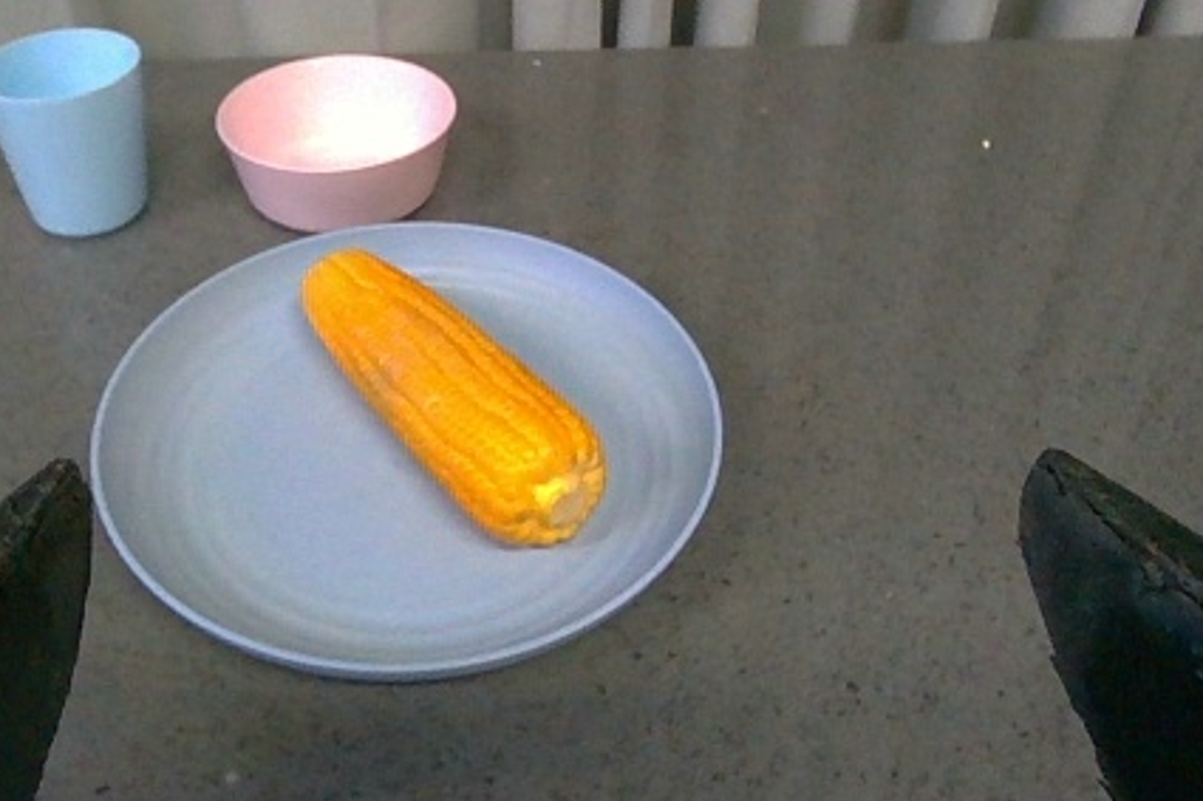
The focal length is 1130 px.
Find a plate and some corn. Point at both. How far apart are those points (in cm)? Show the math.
Plate: pixel (261, 502), depth ≈ 40.0 cm
Corn: pixel (519, 459), depth ≈ 36.3 cm
Gap in the image plane ≈ 9.2 cm
Depth gap = 40.0 − 36.3 = 3.7 cm
Total distance = √(gap in the image plane² + depth gap²) = √(9.2² + 3.7²) = 9.9 cm
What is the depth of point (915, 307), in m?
0.500
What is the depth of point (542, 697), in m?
0.338
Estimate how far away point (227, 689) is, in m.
0.341
